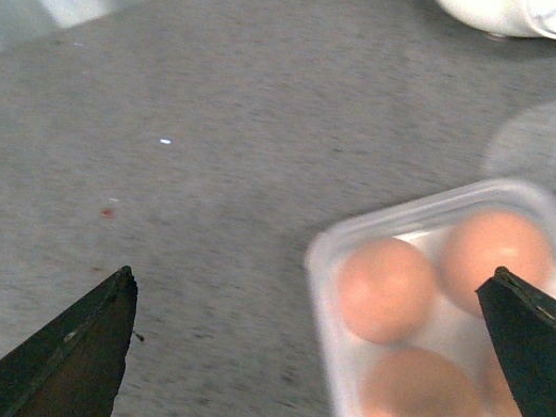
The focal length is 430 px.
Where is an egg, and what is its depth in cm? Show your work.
Pixel: (387, 287)
Endpoints: (339, 302), (436, 278)
Apparent span = sqrt((436 - 339)**2 + (302 - 278)**2) = 100 px
Actual span ~ 4.4 cm
Distance from the camera = focal length * actual span / apparent span = 430 * 4.4 / 100 = 18.9 cm
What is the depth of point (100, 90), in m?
0.37
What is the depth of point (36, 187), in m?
0.32
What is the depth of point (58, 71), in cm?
40.9
